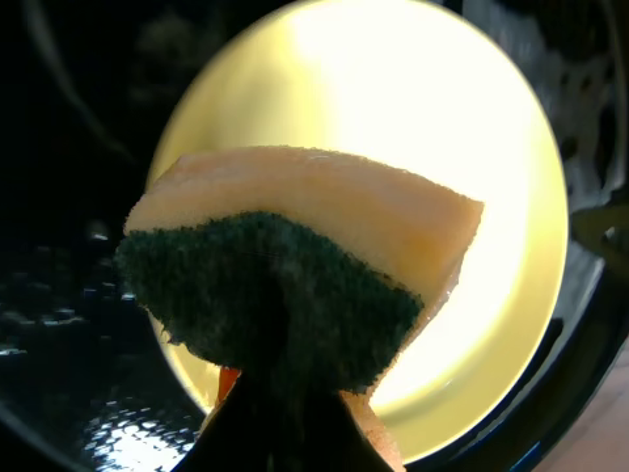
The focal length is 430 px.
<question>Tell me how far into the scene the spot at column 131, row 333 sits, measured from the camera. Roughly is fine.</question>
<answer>15 centimeters</answer>
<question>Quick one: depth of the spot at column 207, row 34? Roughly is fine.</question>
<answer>15 centimeters</answer>
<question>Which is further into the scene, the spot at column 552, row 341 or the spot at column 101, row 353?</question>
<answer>the spot at column 552, row 341</answer>
